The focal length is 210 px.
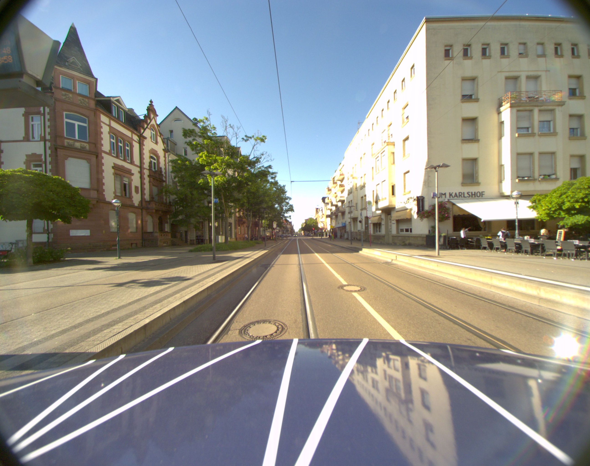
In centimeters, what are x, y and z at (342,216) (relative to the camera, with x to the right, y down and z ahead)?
(1207, -478, 5345)

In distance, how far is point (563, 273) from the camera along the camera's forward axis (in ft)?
21.5

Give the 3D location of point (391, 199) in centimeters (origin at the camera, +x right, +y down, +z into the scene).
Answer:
(1031, -382, 2232)

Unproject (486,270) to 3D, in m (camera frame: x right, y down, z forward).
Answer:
(6.47, 1.19, 7.05)

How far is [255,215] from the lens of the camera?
34.4 m

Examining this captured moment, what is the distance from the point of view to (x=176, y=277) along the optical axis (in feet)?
23.4

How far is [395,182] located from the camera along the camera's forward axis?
2228 centimetres

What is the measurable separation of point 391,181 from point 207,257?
19586 millimetres

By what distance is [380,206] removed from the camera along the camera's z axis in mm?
24641

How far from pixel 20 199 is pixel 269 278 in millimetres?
12709

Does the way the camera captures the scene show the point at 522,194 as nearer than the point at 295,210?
Yes

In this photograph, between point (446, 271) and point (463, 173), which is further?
point (463, 173)

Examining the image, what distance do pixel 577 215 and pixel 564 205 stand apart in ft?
3.43

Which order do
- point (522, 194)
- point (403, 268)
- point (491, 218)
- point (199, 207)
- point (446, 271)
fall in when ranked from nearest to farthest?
1. point (446, 271)
2. point (403, 268)
3. point (491, 218)
4. point (522, 194)
5. point (199, 207)

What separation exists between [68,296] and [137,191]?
917 inches

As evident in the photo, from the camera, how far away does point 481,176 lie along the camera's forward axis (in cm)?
1677

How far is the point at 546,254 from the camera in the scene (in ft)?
39.7

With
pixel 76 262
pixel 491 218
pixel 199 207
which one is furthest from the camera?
pixel 199 207

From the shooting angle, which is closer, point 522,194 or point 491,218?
point 491,218

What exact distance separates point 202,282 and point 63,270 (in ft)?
31.9

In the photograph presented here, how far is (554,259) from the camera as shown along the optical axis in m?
9.87

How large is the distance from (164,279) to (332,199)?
6407 cm

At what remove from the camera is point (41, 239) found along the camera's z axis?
17.5m
